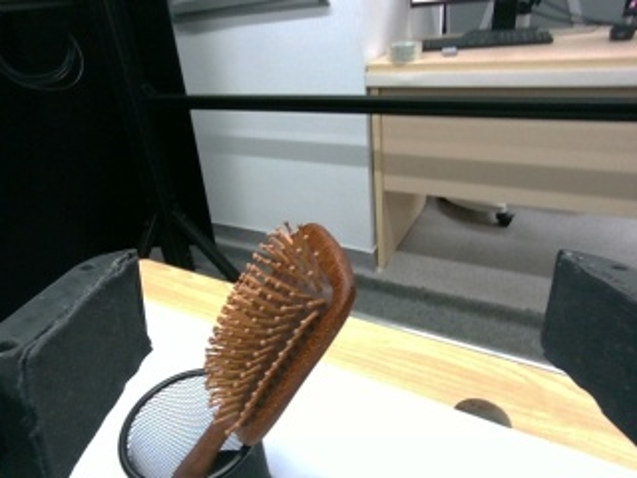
Input: How far from the hairbrush located at (281,319) is the spot at (458,174) (cm)?
Output: 123.4
Input: How far away does the hairbrush located at (281,319) sit from the point where this was shot (cm)?
Output: 21.7
Input: The spot at (210,239) from the spot at (64,232), distance (cm)?
Output: 49.0
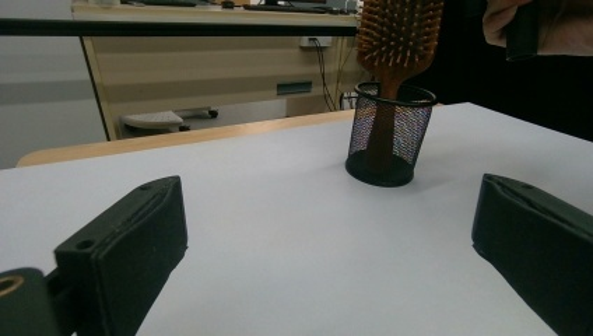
Input: How far from the cup located at (390,133) is the brush located at (397,31) (cm)?
Output: 10.2
Input: How far away does the cup located at (390,133) sit from the point where this was shot (cm)?
Output: 31.5
Input: The spot at (9,86) from the spot at (37,168), distance (cm)?
Output: 102.4
